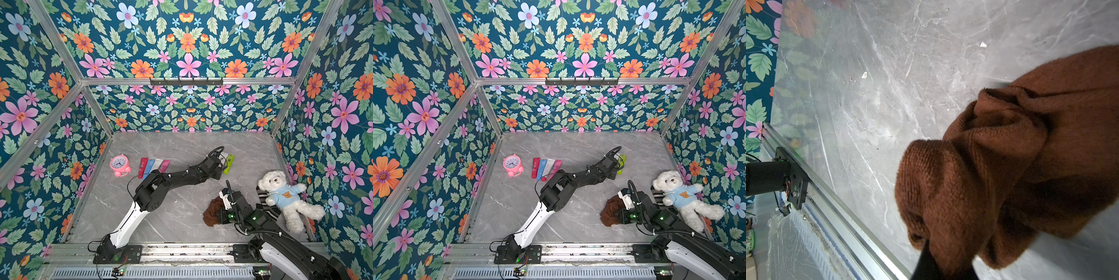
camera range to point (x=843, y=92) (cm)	26.7
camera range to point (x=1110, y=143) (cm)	7.6
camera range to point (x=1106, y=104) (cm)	7.7
